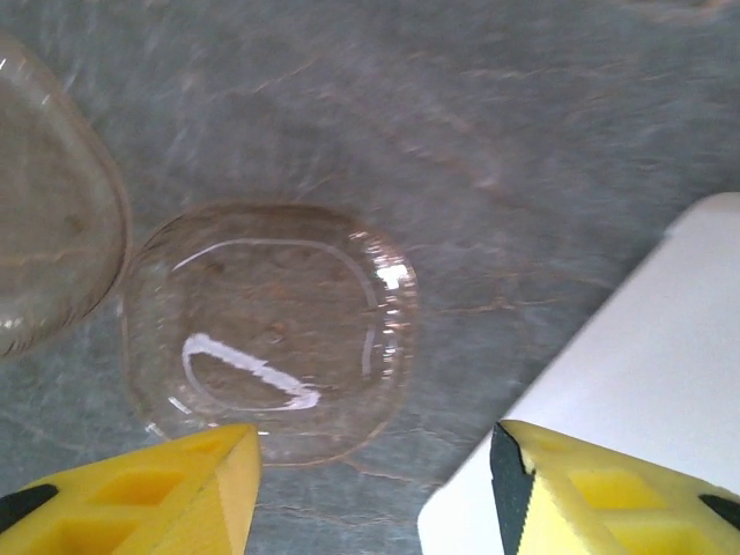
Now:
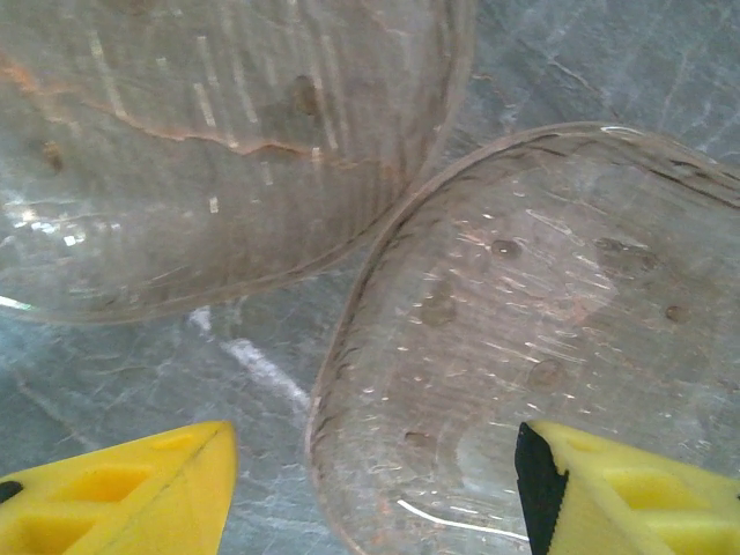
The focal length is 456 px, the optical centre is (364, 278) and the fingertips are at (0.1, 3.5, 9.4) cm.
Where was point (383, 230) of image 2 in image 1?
[119, 279]
